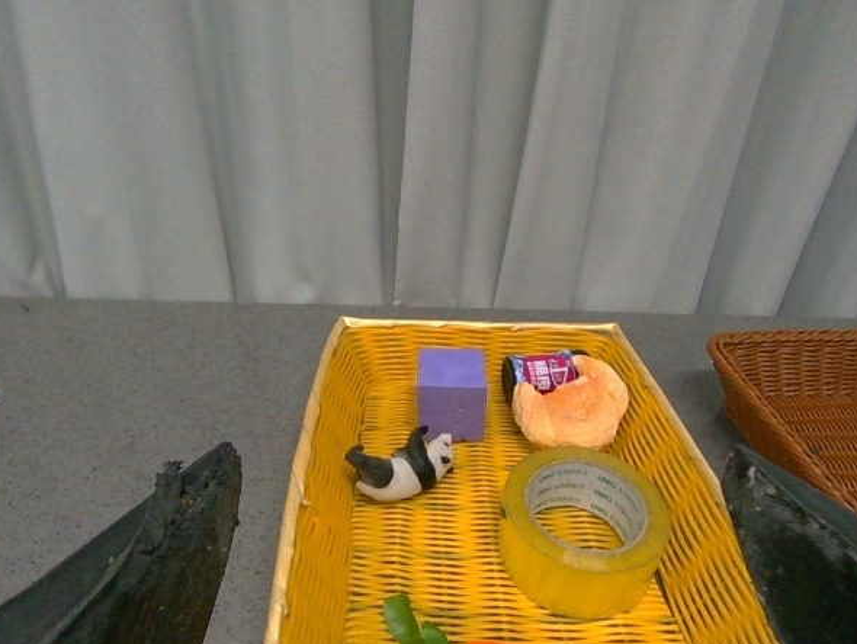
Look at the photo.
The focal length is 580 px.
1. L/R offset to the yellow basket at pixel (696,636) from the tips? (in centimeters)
right by 15.8
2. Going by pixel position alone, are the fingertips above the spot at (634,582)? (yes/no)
Yes
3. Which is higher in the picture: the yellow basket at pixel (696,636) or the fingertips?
The fingertips
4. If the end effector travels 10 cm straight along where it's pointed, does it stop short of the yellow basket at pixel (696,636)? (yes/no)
Yes
